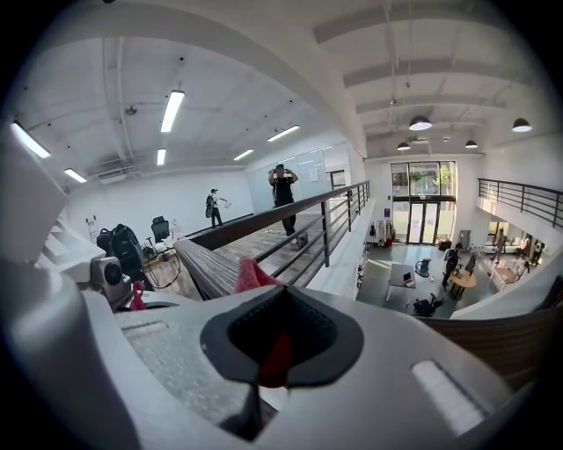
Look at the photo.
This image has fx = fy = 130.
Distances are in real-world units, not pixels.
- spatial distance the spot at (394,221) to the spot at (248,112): 25 feet
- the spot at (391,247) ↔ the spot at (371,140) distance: 18 feet
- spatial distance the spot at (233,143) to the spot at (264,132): 5 feet
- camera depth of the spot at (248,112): 10 feet
